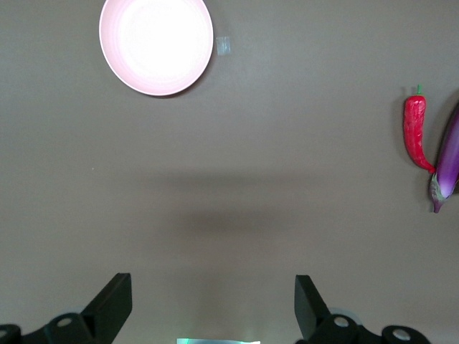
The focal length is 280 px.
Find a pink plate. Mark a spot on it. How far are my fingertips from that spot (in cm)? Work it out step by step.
Where the fingertips would meet: pixel (214, 280), depth ≈ 16.4 cm
Pink plate: pixel (156, 44), depth ≈ 49.6 cm
Ahead = object depth − fingertip depth = 49.6 − 16.4 = 33.2 cm
Right of the fingertips ≈ -12.4 cm
Down from the fingertips ≈ -29.7 cm
Total distance = √(ahead² + right² + down²) = √(33.2² + (-12.4)² + (-29.7)²) = 46.2 cm
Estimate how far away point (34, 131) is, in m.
0.541
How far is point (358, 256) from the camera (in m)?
0.590
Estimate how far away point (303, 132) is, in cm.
53.5
